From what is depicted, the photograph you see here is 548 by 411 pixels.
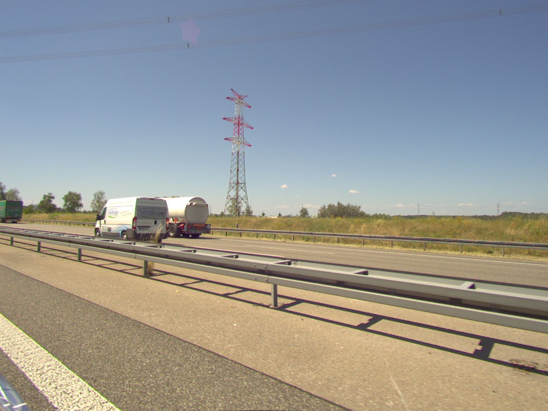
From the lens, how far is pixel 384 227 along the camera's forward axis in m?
26.8

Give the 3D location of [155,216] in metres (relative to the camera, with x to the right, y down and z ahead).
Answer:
(-5.39, 0.49, 15.35)

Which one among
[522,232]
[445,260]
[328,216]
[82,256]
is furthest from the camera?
[328,216]

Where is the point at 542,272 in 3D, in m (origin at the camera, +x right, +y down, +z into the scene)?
(8.47, 2.07, 11.06)

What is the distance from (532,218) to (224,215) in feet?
69.4

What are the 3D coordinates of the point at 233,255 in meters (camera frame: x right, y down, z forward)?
(-1.60, 1.89, 13.27)

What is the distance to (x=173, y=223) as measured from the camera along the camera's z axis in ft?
49.7

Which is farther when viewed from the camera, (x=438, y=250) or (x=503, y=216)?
(x=503, y=216)

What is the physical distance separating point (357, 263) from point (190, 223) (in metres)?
7.96

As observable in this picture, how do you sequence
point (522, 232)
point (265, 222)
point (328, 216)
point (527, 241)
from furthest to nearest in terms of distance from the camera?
1. point (265, 222)
2. point (328, 216)
3. point (522, 232)
4. point (527, 241)

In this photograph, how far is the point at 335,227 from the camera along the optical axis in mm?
28813

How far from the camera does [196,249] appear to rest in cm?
1585

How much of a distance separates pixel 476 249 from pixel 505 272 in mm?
11173

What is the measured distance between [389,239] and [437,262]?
8.85 meters

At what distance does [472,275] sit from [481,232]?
15.3 m

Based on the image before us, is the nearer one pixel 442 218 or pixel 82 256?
pixel 82 256

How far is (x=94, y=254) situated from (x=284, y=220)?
2326 centimetres

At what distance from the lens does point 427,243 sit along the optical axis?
22.8 m

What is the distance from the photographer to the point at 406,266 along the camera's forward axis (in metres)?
11.2

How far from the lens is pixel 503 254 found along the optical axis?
1920cm

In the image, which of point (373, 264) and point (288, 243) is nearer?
point (373, 264)

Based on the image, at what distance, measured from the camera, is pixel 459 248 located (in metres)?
21.5

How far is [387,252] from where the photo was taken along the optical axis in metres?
18.3
